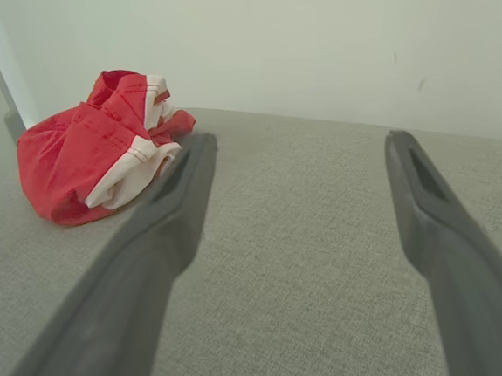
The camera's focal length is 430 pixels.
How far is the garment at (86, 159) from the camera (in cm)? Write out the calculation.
Physical span ≈ 15.4 cm
Edges: (30, 203), (169, 96)
Span in pixels = √((169 - 30)² + (203 - 96)²) = 175 px
Distance = focal length · physical span / span in pixels = 430 · 15.4 / 175 = 37.8 cm
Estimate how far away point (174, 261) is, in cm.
8.1
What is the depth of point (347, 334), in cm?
21.3
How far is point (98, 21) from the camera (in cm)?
84.1
